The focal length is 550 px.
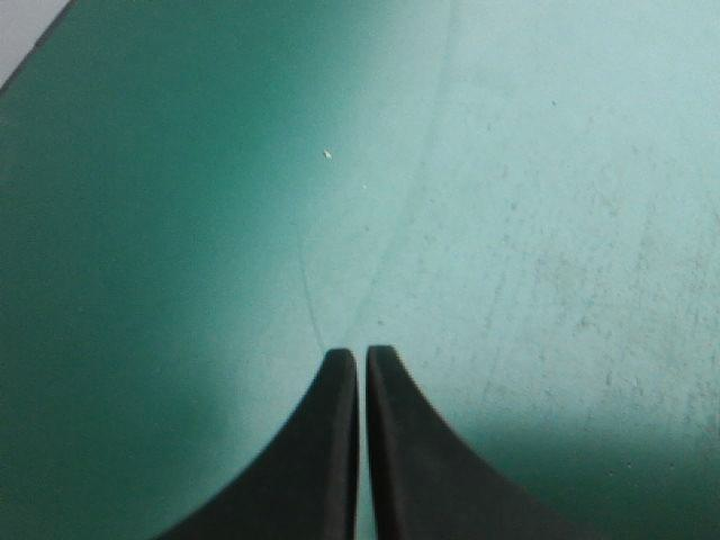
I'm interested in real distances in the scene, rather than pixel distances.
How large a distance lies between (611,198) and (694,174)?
80 millimetres

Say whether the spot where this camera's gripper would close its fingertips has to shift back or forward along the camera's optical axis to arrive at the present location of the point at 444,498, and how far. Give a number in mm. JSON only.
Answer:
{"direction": "back", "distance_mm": 55}

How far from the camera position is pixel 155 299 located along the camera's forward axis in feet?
0.863

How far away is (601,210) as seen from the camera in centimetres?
36.3

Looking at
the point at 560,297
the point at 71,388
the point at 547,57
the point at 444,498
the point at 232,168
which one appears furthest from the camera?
the point at 547,57

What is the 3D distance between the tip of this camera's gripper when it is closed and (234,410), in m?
0.159

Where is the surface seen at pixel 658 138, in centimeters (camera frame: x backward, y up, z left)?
(-39.8, 7.3, -21.4)

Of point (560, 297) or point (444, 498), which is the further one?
point (560, 297)

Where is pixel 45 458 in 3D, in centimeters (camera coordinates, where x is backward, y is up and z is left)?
(-23.3, -9.0, 12.8)

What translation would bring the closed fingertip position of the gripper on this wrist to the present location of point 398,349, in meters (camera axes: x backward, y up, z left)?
(-0.174, -0.025, -0.021)

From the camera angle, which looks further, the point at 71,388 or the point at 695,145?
the point at 695,145

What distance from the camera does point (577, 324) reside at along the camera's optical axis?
33.3cm

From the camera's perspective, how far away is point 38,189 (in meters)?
0.260

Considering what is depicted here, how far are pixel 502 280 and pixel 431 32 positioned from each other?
166 mm

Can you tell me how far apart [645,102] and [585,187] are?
0.312ft

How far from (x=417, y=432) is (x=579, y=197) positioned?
1.033 ft

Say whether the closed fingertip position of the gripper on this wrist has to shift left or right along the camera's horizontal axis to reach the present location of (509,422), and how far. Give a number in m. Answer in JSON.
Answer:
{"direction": "right", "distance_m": 0.081}

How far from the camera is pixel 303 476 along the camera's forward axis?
7.2 cm

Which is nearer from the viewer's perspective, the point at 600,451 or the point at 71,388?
the point at 71,388

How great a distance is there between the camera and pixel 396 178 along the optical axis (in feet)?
1.057

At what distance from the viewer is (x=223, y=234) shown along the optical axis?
28.2 centimetres

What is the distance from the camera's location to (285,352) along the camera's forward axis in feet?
0.902

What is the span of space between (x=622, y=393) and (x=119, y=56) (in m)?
0.336

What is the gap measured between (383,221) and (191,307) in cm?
11.3

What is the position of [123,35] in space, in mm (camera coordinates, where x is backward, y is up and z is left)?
(-294, 108, 122)

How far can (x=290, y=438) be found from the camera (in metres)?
0.082

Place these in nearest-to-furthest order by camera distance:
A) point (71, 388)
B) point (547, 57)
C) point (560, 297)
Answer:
point (71, 388) < point (560, 297) < point (547, 57)
